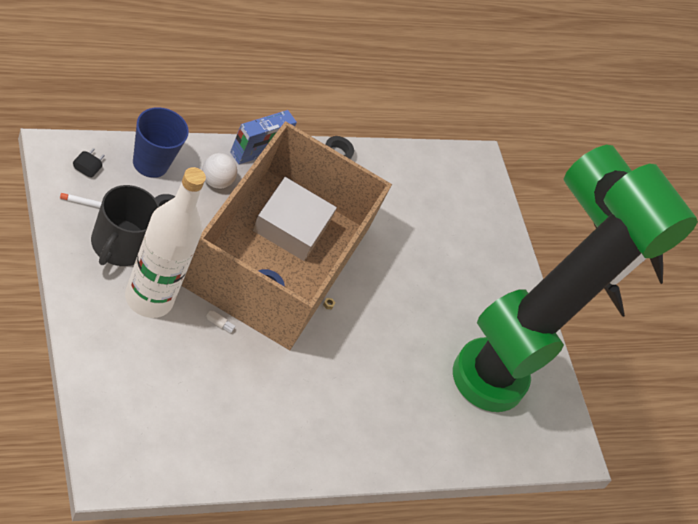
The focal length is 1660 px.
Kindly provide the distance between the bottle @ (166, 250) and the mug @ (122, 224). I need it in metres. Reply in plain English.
The bottle @ (166, 250) and the mug @ (122, 224) sit about 0.24 metres from each other.
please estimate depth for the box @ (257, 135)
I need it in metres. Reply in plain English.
Along the camera's viewing axis, the box @ (257, 135) is 2.70 metres out.
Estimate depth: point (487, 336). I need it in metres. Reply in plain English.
Relative to the camera, point (487, 336) sits at a depth of 2.54 metres.
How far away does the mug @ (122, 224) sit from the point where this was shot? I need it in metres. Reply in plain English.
The mug @ (122, 224) lies at roughly 2.60 metres from the camera.
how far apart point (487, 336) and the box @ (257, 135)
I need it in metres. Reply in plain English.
distance from point (487, 336) to the box @ (257, 135) is roughly 0.51 metres
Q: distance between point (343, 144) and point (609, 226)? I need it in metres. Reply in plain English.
From point (343, 144) to point (609, 226) it is 0.59 metres.
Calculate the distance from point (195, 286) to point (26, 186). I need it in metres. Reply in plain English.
In the real scene, point (195, 286) and point (26, 186) are separated by 0.32 metres, point to point.
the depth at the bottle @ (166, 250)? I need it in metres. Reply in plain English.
From where the picture was taken, the bottle @ (166, 250) is about 2.39 metres away.
